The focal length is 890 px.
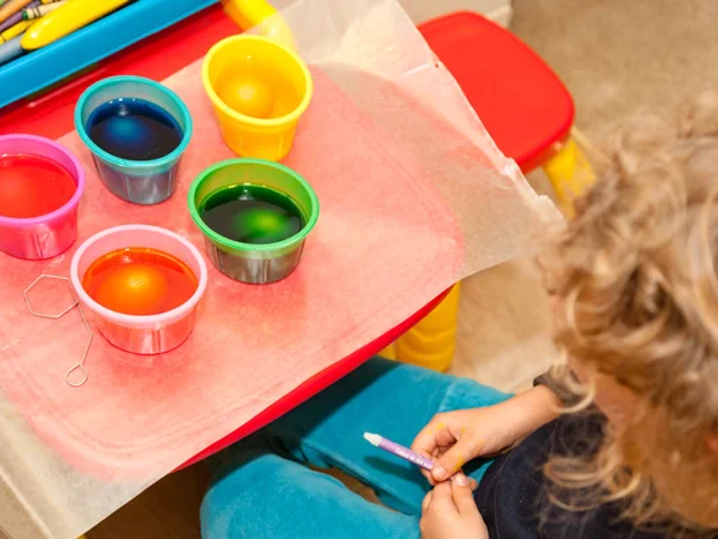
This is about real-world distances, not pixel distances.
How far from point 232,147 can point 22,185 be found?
0.58ft

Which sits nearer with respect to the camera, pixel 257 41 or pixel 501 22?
pixel 257 41

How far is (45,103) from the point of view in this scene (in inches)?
31.3

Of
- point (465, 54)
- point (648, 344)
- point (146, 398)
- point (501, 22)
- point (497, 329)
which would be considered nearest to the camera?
point (648, 344)

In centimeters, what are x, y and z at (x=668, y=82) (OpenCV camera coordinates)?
(57, -35, 165)

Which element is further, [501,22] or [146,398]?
[501,22]

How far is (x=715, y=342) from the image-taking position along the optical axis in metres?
0.46

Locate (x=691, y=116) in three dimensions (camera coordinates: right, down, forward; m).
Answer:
(0.20, -0.09, 0.54)

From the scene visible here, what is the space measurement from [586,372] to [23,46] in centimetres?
53

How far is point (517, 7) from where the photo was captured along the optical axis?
5.51ft

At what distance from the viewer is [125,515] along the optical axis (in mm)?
1102

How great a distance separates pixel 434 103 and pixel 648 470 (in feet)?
1.46

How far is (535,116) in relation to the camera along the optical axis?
3.37 feet

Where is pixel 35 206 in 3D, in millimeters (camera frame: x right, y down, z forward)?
(-255, -49, 694)

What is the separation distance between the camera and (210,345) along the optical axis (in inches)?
26.9

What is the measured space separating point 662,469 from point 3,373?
46 cm

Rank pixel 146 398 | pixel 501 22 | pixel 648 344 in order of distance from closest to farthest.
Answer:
pixel 648 344 < pixel 146 398 < pixel 501 22

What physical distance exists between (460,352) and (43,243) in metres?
0.74

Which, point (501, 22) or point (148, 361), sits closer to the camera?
point (148, 361)

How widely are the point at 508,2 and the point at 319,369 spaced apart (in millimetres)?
1065

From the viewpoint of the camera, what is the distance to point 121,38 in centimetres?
79

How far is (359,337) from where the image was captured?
709 mm

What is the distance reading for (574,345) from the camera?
539mm
